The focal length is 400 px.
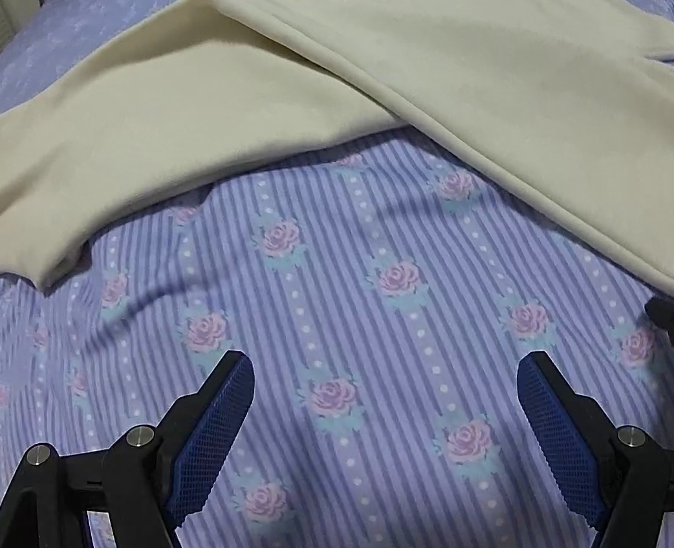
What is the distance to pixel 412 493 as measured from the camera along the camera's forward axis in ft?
0.446

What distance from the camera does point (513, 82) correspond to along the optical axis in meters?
0.220

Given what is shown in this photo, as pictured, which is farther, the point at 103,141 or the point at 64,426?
the point at 103,141

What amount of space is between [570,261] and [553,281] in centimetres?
1.5

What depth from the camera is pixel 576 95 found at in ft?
0.661

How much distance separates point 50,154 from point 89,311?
0.184 meters

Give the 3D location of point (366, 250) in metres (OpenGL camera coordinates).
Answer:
(0.013, 0.011, -0.183)

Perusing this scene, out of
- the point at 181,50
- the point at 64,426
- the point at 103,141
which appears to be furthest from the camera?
the point at 181,50

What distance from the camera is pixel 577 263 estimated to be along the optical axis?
6.56 inches

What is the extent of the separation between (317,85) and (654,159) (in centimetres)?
22.0

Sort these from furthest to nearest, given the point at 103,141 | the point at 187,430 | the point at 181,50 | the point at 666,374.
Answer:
1. the point at 181,50
2. the point at 103,141
3. the point at 666,374
4. the point at 187,430

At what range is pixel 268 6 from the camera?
0.844ft

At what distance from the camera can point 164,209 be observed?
20.6 cm

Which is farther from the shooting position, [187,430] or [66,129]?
[66,129]

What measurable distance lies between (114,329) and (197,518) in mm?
96

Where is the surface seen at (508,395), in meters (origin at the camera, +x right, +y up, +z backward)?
(0.069, -0.051, -0.148)

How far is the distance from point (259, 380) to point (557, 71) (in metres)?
0.266

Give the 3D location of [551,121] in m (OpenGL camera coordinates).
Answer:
(0.121, 0.087, -0.191)

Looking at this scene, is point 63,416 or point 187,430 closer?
point 187,430

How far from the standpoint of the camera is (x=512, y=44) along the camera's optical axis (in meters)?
0.241

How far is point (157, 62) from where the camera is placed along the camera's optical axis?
0.982 ft

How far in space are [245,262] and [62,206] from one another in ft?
0.447

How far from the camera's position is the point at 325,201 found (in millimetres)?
194
